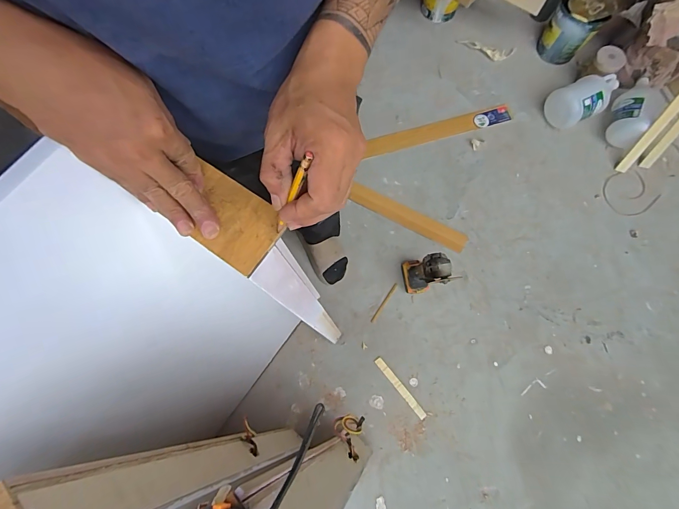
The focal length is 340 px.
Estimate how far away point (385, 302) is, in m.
1.23
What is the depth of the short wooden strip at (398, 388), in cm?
114.7
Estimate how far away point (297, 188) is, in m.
0.30
